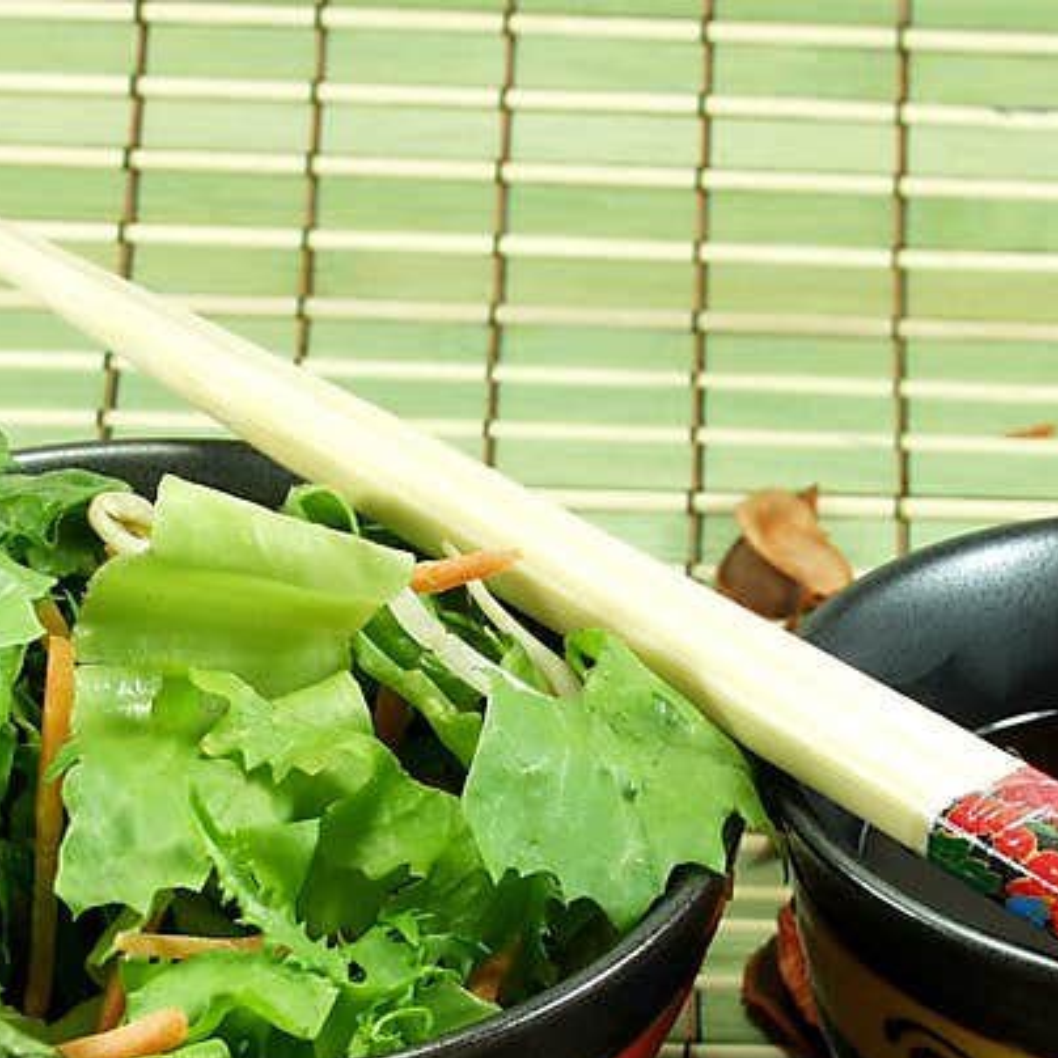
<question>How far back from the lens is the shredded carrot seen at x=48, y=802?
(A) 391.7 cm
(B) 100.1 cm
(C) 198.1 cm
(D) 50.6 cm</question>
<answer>D</answer>
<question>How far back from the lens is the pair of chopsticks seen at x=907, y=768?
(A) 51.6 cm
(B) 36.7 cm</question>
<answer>A</answer>
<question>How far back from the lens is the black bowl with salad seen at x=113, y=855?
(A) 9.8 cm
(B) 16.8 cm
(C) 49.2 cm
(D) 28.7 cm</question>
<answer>C</answer>
